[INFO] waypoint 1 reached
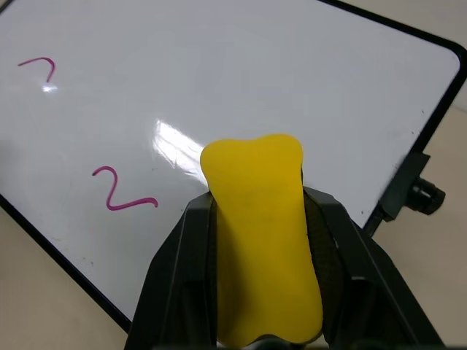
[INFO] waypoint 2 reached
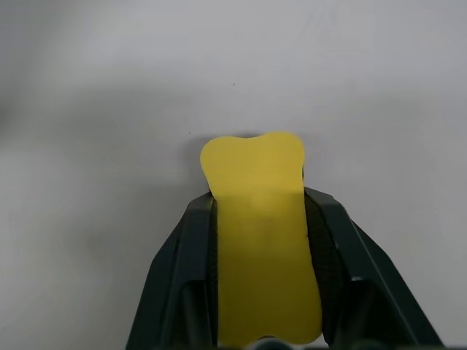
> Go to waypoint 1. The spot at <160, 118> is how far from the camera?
about 161 millimetres
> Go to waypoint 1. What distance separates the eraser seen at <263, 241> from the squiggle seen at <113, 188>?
about 98 millimetres
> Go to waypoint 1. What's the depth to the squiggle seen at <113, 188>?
about 151 millimetres
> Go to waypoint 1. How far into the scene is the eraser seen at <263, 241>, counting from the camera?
about 85 millimetres
